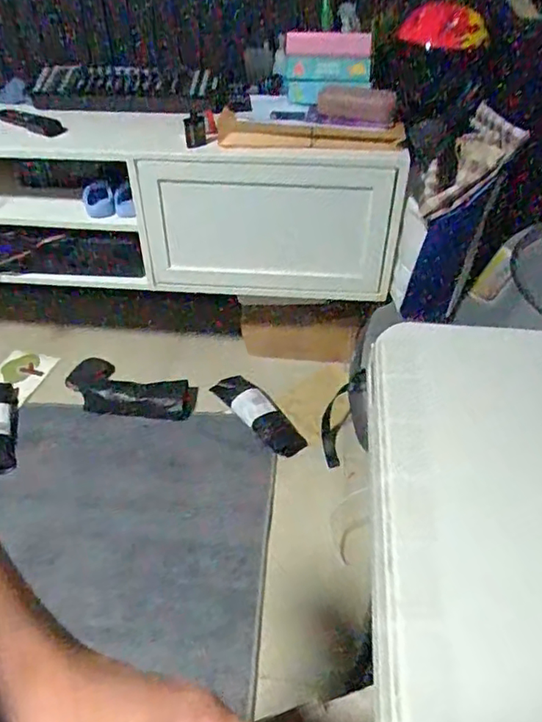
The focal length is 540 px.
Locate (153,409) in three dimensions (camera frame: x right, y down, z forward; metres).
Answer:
(-0.308, 0.128, 1.416)

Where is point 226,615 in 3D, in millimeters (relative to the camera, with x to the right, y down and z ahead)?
(-85, 488, 1036)

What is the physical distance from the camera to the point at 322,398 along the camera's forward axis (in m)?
1.411

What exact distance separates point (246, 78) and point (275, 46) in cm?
11.5

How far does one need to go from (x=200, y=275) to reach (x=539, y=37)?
2.771 feet

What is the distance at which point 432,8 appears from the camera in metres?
1.044

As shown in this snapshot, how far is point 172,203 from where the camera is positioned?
3.942 ft

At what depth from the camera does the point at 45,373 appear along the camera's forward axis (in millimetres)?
1569

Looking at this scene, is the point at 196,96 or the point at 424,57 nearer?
the point at 424,57

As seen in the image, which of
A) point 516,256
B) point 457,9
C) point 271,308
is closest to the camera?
point 457,9

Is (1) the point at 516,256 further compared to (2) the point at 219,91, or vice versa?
(2) the point at 219,91

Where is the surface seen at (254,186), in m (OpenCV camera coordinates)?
(-0.036, -0.375, 1.165)

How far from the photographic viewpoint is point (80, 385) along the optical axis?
1.474 meters

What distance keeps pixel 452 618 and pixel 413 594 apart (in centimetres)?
2.8

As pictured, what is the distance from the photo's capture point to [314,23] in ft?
3.941

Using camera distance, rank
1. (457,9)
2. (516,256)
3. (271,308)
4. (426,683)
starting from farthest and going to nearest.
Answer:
(271,308), (516,256), (457,9), (426,683)

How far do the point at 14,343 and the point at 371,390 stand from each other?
1.441m

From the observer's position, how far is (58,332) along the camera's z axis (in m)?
1.676

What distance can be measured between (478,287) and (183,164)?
728mm

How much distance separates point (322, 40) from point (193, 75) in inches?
12.14

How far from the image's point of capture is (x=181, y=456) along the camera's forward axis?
1.319 meters

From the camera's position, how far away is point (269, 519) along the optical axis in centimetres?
118.9

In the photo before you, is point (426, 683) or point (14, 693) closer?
point (14, 693)
